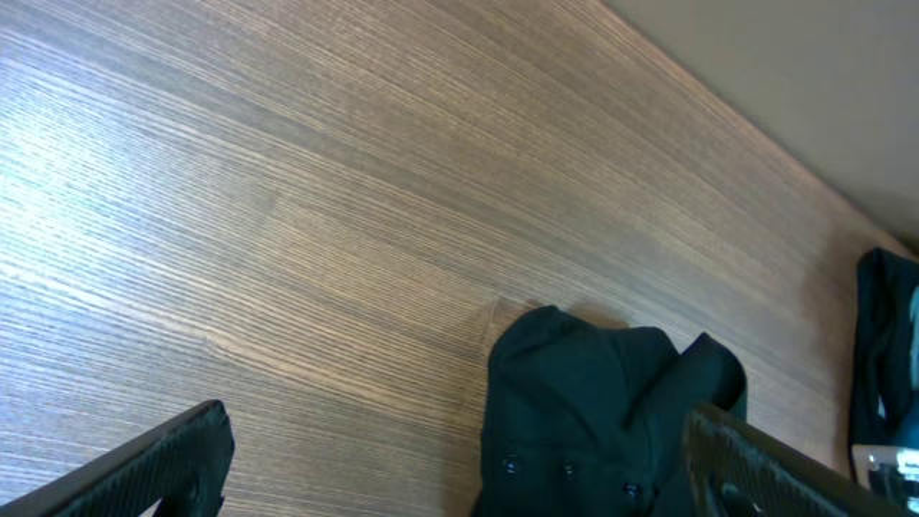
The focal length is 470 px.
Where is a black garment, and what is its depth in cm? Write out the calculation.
Position in the image: (888, 273)
Opposite edges: (883, 250), (883, 444)
Size in the image = 444 - 250 = 194 px
Actual size: about 21.4 cm
Distance from the camera = focal length * actual size / size in the image = 470 * 21.4 / 194 = 51.8 cm
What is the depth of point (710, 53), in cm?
42.6
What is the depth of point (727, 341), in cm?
43.6
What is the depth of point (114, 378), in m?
0.24
